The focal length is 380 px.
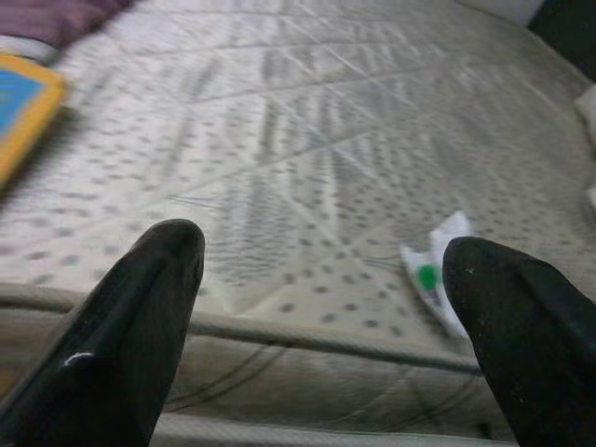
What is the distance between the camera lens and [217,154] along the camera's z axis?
32.1 cm

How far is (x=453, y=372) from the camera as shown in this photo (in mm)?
252

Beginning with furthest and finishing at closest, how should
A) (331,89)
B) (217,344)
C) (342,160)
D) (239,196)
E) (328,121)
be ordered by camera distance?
(331,89) → (328,121) → (342,160) → (239,196) → (217,344)

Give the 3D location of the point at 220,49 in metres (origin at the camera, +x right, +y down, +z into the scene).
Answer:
(-0.100, -0.214, 0.463)

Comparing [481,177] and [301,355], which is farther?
[481,177]

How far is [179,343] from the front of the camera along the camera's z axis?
85mm

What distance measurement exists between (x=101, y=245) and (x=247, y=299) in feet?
0.311

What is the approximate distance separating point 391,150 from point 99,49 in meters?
0.320

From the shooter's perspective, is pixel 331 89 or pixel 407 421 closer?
pixel 407 421

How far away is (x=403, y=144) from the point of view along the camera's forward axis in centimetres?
43.9

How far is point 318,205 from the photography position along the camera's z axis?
316 millimetres

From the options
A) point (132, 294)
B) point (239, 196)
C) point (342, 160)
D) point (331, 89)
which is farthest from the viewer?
point (331, 89)

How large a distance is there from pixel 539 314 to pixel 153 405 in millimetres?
72

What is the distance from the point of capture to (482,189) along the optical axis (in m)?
0.428

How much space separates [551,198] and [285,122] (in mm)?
349

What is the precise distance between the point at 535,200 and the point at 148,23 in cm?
51.2

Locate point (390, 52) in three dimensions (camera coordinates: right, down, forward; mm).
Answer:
(158, -305, 670)

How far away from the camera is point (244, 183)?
306 mm

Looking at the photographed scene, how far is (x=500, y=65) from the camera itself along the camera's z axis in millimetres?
898

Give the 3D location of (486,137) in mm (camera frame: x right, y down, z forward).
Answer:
(266, -125, 544)

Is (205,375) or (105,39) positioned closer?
(205,375)

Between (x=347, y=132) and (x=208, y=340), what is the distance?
28.0cm

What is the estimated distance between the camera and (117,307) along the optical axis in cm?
6.1
